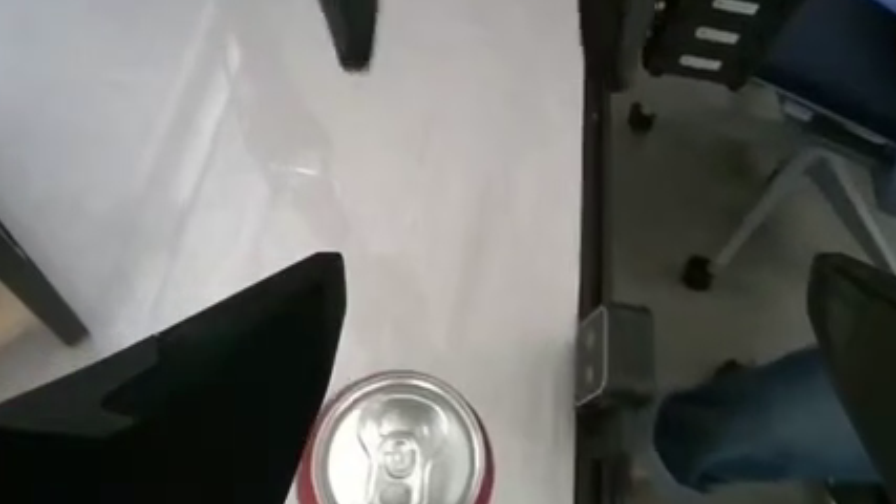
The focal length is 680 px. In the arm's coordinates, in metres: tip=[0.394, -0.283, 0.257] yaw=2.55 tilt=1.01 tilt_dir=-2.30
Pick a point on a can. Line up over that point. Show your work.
Can: at (399, 456)
Where the gripper would land: (453, 470)
Offset right in the image ≈ -0.018 m
Offset up in the image ≈ 0.004 m
Image right, in the arm's axes = (cos(yaw), sin(yaw)) = (cos(2.55), sin(2.55)) = (-0.830, 0.558)
Image up, in the arm's axes = (-sin(yaw), cos(yaw)) = (-0.558, -0.830)
Move = offset right × image right + offset up × image up = -0.018 × (-0.830, 0.558) + 0.004 × (-0.558, -0.830) = (0.013, -0.013) m
New position = tip + move = (0.394, -0.283) + (0.013, -0.013) = (0.407, -0.296) m
Distance to move = √(0.013² + (-0.013)²) = 0.018 m
Lined up already (within 0.02 m)? 0.018 < 0.02, so yes
